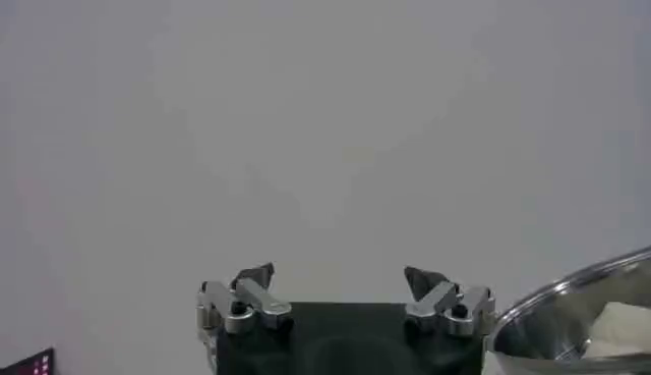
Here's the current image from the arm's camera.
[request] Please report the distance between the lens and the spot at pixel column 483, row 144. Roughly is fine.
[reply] Roughly 64 centimetres
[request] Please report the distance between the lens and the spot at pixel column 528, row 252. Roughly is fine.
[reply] Roughly 61 centimetres
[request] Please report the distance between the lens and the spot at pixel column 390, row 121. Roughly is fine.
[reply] Roughly 65 centimetres
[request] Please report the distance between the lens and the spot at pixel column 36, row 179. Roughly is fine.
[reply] Roughly 69 centimetres
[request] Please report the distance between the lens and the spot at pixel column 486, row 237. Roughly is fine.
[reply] Roughly 62 centimetres
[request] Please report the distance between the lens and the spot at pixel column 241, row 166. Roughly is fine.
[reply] Roughly 66 centimetres
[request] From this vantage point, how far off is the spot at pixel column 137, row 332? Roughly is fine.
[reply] Roughly 64 centimetres
